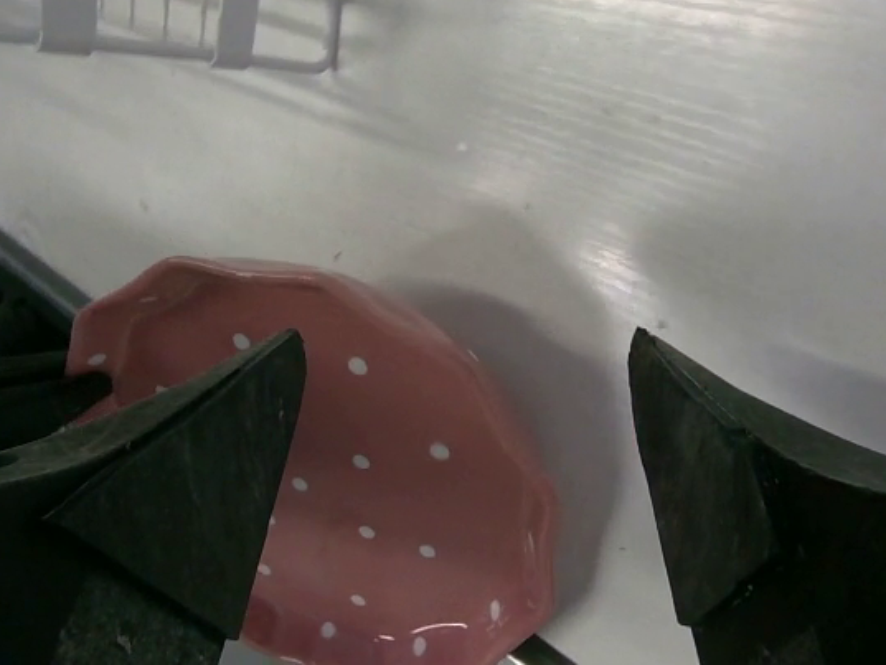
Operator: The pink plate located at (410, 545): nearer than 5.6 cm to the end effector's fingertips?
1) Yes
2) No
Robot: 2
